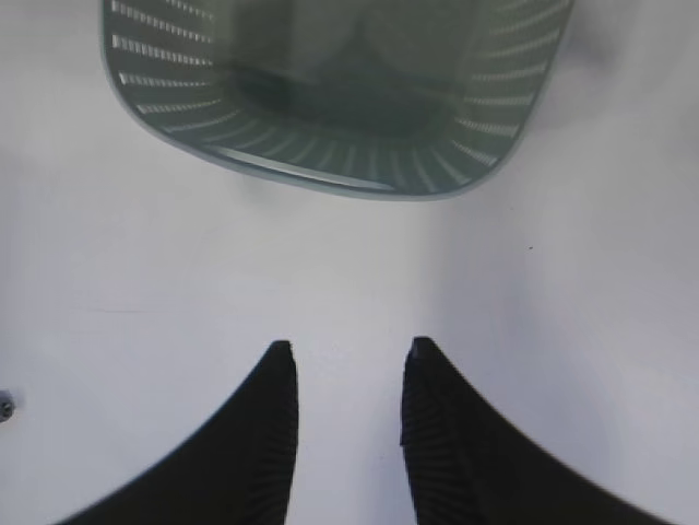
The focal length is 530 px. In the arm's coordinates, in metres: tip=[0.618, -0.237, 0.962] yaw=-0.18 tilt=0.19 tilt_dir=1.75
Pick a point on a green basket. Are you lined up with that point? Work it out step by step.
Green basket: pixel (318, 164)
Spot straight below the gripper: (361, 213)
Offset right in the picture ≈ -0.017 m
Offset up in the picture ≈ 0.031 m
Picture right, in the arm's axes = (cos(yaw), sin(yaw)) = (cos(-0.18), sin(-0.18)) = (0.984, -0.179)
Picture up, in the arm's axes = (-sin(yaw), cos(yaw)) = (0.179, 0.984)
Move = offset right · picture right + offset up · picture up = -0.017 · (0.984, -0.179) + 0.031 · (0.179, 0.984) = (-0.011, 0.034) m
New position = tip + move = (0.618, -0.237) + (-0.011, 0.034) = (0.607, -0.203) m
Length of the move = √((-0.011)² + 0.034²) = 0.036 m
Lined up (within 0.02 m)? 0.036 ≥ 0.02, so no
